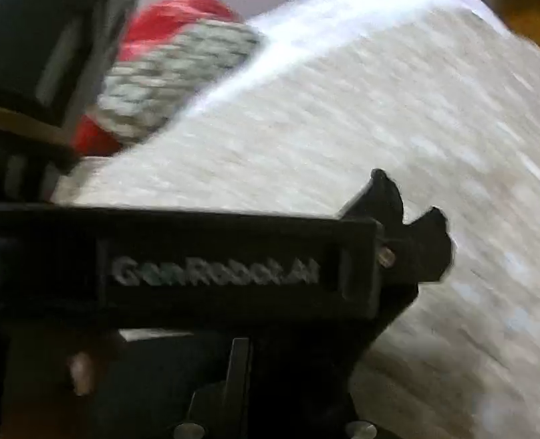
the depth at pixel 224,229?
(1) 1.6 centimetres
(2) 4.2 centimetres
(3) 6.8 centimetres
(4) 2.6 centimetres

3

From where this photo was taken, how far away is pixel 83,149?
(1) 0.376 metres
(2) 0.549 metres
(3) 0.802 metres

3

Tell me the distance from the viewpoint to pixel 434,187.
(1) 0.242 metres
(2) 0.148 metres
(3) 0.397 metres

1

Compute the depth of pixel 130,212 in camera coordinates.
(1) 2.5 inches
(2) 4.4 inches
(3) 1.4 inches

1

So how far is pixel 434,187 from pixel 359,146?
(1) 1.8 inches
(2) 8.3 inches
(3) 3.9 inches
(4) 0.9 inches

3

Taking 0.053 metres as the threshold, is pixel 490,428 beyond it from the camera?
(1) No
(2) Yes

2

